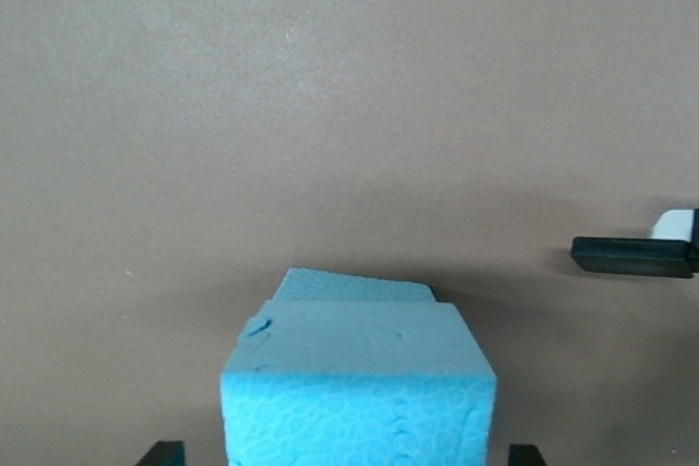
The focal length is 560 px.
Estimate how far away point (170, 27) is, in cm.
21.4
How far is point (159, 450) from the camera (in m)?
0.141
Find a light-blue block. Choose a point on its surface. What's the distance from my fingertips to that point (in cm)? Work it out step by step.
Where the fingertips would meet: pixel (348, 457), depth ≈ 16.4 cm
Light-blue block: pixel (358, 395), depth ≈ 12.2 cm
Forward = object depth − fingertip depth = 12.2 − 16.4 = -4.2 cm
Right of the fingertips ≈ 0.5 cm
Down from the fingertips ≈ -3.0 cm
Distance = √(forward² + right² + down²) = √((-4.2)² + 0.5² + (-3.0)²) = 5.2 cm
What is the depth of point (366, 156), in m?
0.228
